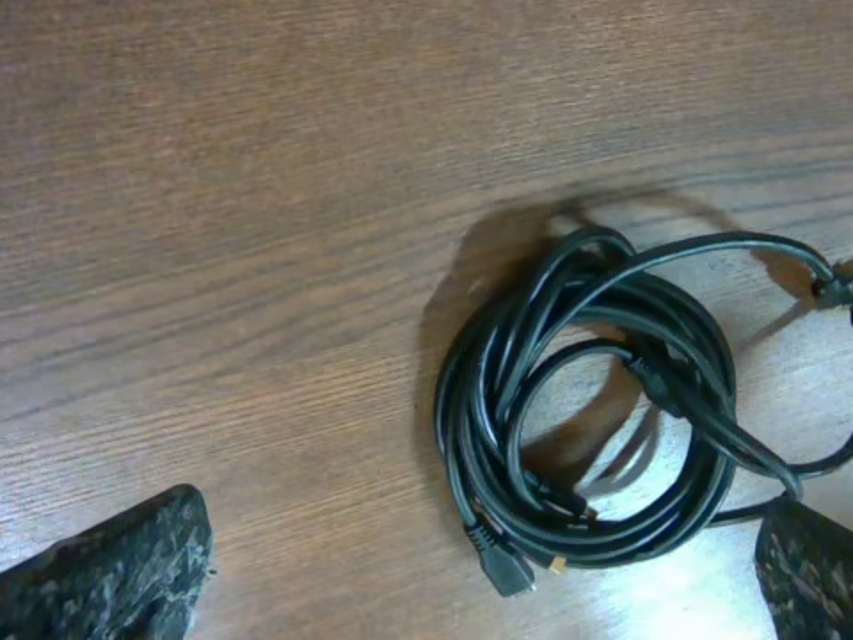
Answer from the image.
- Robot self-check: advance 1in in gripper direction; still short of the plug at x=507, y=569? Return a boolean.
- true
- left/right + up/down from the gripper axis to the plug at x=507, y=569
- right: 0.2in, then down: 4.5in
